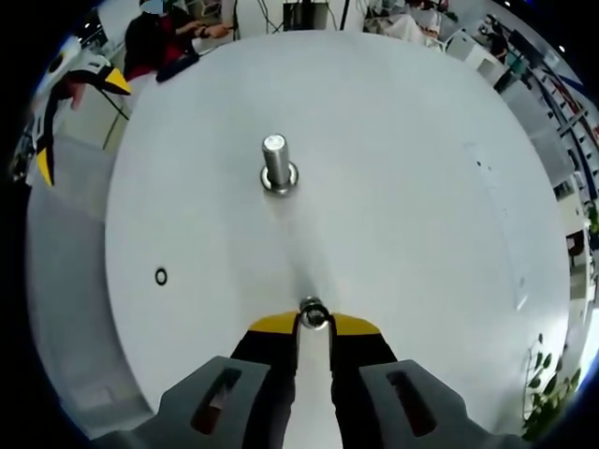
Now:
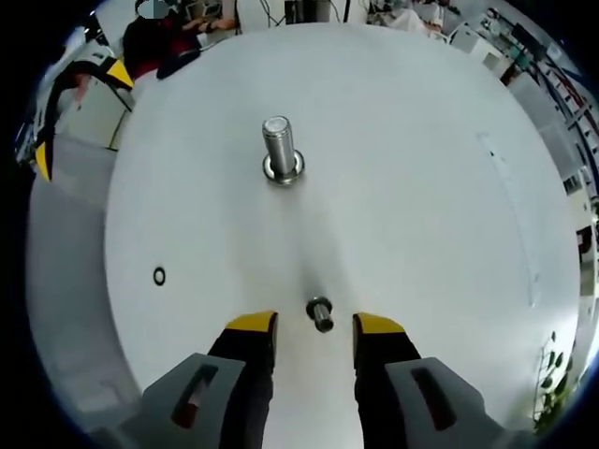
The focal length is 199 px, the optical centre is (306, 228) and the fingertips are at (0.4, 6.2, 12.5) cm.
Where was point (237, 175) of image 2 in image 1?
[235, 183]
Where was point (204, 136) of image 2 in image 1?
[202, 143]
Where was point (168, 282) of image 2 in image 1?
[169, 283]
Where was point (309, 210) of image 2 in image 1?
[302, 217]
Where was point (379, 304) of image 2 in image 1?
[365, 307]
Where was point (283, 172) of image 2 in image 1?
[279, 183]
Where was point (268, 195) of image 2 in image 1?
[263, 203]
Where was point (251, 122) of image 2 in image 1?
[246, 130]
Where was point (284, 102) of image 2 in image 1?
[278, 113]
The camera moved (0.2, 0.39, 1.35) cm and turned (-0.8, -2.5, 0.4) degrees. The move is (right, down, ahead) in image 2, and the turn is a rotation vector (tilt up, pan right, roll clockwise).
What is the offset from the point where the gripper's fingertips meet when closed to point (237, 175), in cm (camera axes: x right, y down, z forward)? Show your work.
In image 1: (235, 183)
Lens distortion: small
Without the rotation = (235, 183) rotated by (0.8, 2.5, -0.4) degrees = (244, 181)
Shift in x = 244 - 237 = 7 px, too small to triangulate
Depth ~ 18.0 cm
Right of the camera ~ -6.7 cm
Down from the camera ~ -5.2 cm
Offset = (right, down, depth) - fingertips = (-6.7, -5.2, 18.0) - (0.4, 6.2, 12.5) = (-7.1, -11.4, 5.5) cm
Between the fingers? no
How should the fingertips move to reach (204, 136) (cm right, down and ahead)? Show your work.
In image 1: (202, 143)
Lens distortion: too large to triangulate
Depth ~ 19.5 cm
Right of the camera ~ -12.0 cm
Down from the camera ~ -11.0 cm
Offset = (right, down, depth) - fingertips = (-12.0, -11.0, 19.5) - (0.4, 6.2, 12.5) = (-12.4, -17.2, 7.0) cm
Between the fingers? no
